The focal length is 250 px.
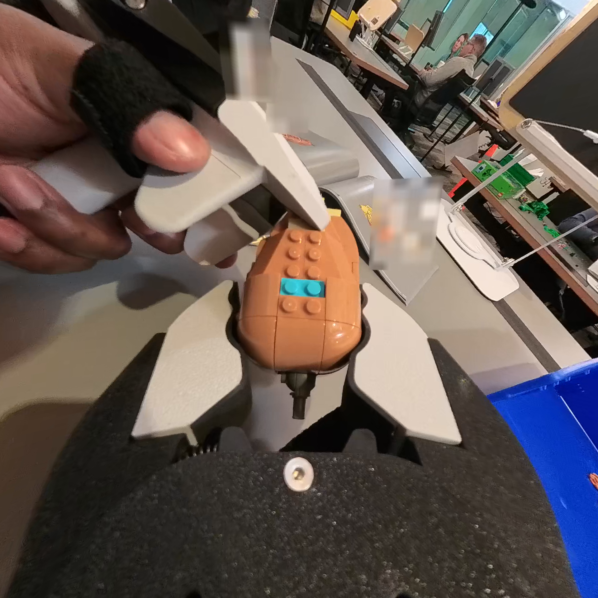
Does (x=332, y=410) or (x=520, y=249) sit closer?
(x=332, y=410)

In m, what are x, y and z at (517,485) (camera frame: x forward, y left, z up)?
(0.053, -0.046, -0.039)

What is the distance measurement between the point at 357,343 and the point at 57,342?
6.17 inches

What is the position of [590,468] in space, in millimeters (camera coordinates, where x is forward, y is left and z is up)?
(274, -318, -185)

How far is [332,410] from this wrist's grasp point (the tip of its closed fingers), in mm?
100

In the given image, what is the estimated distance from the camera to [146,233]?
135mm

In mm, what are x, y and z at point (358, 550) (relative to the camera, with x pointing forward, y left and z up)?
(41, -10, -41)

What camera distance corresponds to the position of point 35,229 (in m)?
0.102

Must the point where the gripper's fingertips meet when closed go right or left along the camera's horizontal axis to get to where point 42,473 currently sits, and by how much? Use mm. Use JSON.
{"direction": "left", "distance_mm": 111}

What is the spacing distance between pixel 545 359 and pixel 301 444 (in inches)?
16.39

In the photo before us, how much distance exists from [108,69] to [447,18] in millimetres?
6583

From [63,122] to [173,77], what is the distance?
4.5 cm

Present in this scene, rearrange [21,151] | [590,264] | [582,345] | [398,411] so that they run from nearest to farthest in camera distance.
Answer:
[398,411]
[21,151]
[590,264]
[582,345]

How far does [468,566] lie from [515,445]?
3.3cm

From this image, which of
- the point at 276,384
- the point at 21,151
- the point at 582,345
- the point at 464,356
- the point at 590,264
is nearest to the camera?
the point at 21,151

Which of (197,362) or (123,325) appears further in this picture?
(123,325)

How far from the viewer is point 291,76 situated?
522 millimetres

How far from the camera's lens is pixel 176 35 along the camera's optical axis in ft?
0.268

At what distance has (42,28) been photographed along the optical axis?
78mm

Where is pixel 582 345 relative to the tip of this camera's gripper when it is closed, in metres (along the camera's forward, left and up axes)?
(1.447, -1.801, -0.304)

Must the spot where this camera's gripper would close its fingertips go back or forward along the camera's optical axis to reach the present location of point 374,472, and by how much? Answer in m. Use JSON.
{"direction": "back", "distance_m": 0.094}

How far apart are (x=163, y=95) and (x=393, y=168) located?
1.726ft

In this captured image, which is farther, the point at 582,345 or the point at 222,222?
the point at 582,345

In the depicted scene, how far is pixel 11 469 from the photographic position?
10.6 cm

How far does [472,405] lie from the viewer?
6.8 centimetres

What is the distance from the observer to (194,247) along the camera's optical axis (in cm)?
14.6

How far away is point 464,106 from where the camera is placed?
3.303 m
